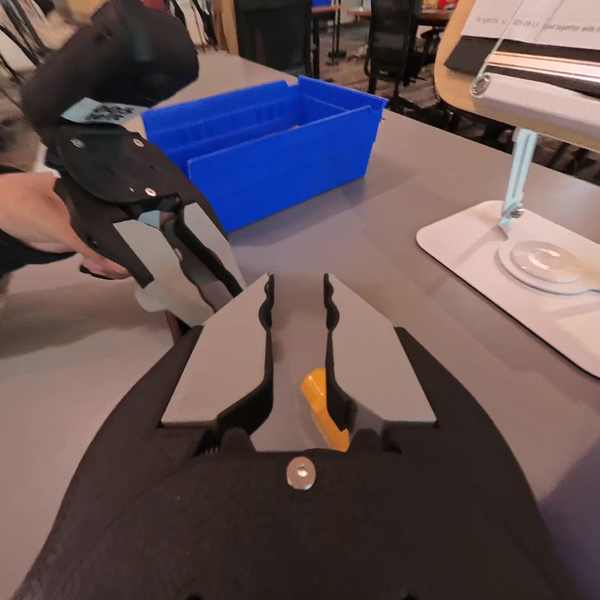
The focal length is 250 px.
[request] What distance is point x=313, y=364 from the camera at?
A) 0.320 m
B) 0.147 m
C) 0.217 m
D) 0.473 m
[reply] C
[request] When you look at this photo, can you tell me which of the two, point x=69, y=358 or point x=305, y=118, is positioned farther away from the camera that took it?
A) point x=69, y=358
B) point x=305, y=118
[reply] B
[request] Which sits closer to the camera, point x=280, y=62 or point x=85, y=109, in this frame?
A) point x=85, y=109
B) point x=280, y=62
[reply] A
[request] From the camera, how far is point x=225, y=248?
A) 0.212 m
B) 0.111 m
C) 0.406 m
D) 0.058 m
[reply] A
